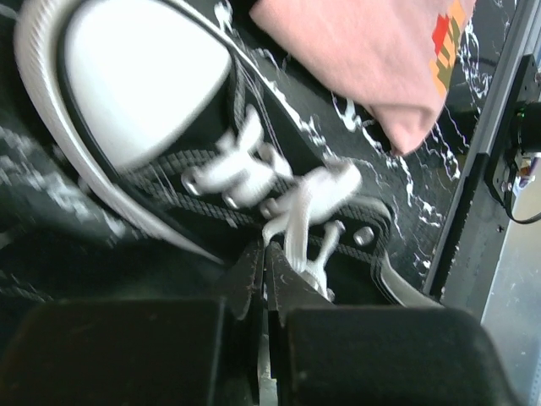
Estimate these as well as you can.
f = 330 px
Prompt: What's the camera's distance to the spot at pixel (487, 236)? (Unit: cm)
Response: 40.6 centimetres

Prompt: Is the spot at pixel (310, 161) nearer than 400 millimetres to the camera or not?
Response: yes

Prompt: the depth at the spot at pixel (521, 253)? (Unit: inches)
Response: 19.5 inches

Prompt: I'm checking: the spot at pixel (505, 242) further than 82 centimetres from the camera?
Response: no

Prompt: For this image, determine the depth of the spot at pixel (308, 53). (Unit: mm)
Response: 185 millimetres

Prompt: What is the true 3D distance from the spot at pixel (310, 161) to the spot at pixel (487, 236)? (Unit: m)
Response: 0.343 metres

